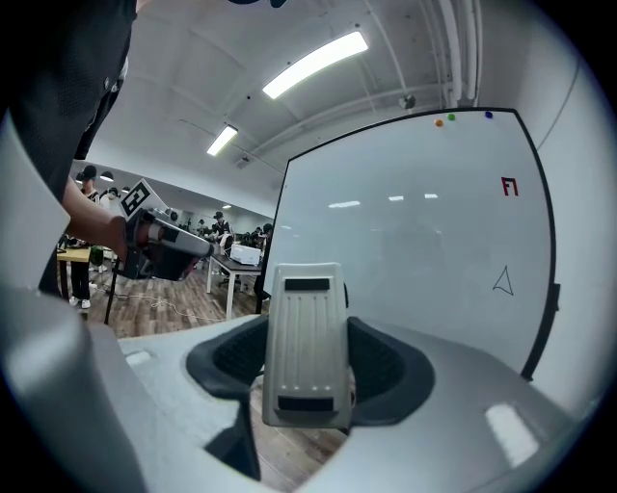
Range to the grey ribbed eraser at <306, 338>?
That's 3.1 inches.
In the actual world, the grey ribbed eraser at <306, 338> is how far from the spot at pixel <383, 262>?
approx 16.3 inches
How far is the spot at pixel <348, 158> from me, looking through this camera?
It's roughly 22.8 inches from the lens.
